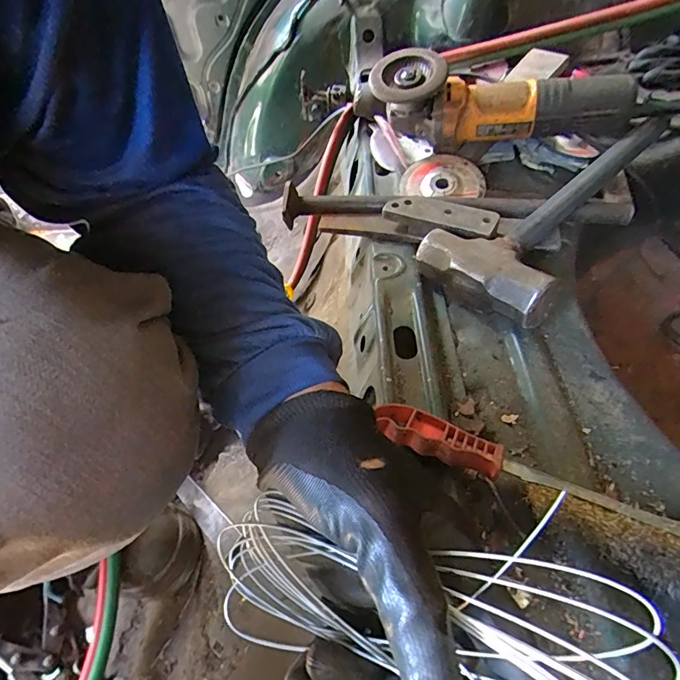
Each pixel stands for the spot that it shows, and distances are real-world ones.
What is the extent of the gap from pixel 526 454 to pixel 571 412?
0.176 ft

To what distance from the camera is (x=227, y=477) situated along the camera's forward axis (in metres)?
0.586

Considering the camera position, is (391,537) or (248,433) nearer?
(391,537)

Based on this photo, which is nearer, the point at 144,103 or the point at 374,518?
the point at 374,518

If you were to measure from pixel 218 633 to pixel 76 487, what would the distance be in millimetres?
394

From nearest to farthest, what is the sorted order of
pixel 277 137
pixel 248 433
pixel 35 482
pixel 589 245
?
pixel 35 482 < pixel 248 433 < pixel 589 245 < pixel 277 137

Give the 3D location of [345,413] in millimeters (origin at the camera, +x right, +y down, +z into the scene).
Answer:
(3, 37, 228)

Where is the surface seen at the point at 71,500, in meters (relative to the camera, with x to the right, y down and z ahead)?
(-0.100, 0.060, 0.171)

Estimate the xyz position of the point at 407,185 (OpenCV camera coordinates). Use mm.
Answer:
(81, -184, 545)

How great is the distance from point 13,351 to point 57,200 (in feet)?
0.637

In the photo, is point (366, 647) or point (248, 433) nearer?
point (366, 647)

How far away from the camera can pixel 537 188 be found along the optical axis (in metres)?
0.567

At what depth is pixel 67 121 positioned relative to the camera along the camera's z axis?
0.804ft

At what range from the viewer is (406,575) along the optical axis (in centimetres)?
17.0

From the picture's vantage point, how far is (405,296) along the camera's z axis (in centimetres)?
44.2

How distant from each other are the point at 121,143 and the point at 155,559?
42.2 centimetres

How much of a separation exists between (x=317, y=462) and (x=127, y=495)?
7.9 cm

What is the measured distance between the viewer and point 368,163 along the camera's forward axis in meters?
0.621

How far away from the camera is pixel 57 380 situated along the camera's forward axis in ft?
0.545

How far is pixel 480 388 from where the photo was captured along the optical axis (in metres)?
0.378

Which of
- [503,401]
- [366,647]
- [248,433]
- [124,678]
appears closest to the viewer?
[366,647]

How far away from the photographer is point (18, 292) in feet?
0.582

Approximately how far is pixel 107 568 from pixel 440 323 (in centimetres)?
42.5
